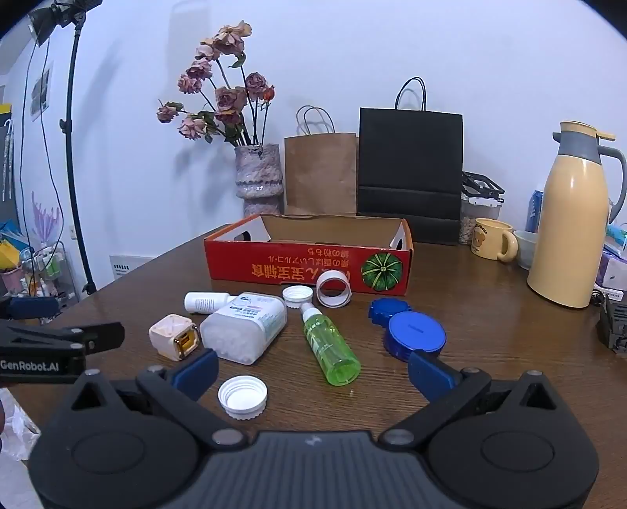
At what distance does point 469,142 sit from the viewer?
65.4 cm

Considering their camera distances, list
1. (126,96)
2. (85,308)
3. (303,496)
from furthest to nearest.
(126,96) > (85,308) > (303,496)

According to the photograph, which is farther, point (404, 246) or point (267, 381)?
point (404, 246)

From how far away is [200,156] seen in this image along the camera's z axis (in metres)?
0.88

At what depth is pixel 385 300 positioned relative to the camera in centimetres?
37.2

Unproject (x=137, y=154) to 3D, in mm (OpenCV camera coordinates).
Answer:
(-723, -526, 940)

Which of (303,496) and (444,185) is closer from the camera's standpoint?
(303,496)

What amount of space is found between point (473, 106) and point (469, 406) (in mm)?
847

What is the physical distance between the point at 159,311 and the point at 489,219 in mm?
725

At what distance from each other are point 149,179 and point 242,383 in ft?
3.51

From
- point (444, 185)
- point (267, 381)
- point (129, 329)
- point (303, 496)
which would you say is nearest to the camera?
point (303, 496)

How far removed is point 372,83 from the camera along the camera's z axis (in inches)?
25.91

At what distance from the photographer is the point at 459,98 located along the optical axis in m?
0.61

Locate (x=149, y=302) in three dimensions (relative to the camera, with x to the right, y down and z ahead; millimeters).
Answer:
(-268, 32, 415)

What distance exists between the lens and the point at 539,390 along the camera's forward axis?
67 mm

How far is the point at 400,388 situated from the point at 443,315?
15.9 centimetres

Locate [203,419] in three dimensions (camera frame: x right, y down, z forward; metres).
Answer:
(-0.026, 0.032, 0.060)

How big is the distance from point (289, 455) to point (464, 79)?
90.0 centimetres

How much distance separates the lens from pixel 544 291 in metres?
0.39

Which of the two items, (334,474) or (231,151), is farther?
(231,151)

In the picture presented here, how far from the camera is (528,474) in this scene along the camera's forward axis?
0.04m

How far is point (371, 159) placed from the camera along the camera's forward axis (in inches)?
25.73

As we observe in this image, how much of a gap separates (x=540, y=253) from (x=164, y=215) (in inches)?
46.90
